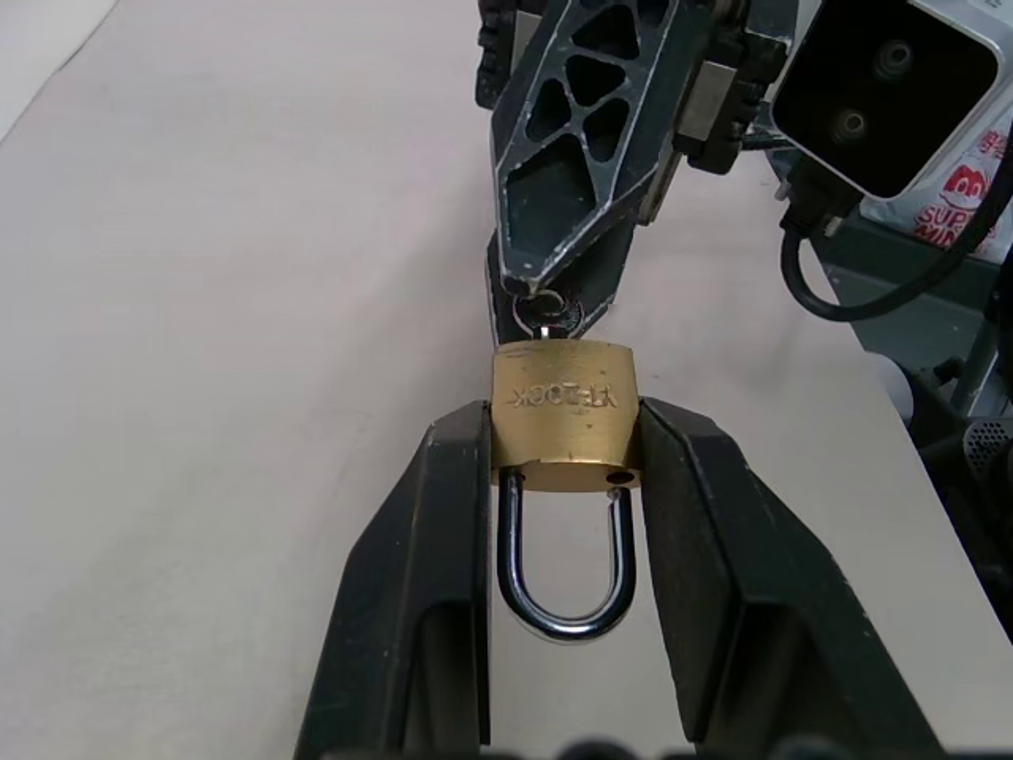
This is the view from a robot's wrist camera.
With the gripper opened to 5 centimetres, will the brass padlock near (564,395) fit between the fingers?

yes

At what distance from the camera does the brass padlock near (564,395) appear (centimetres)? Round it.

9 centimetres, roughly.

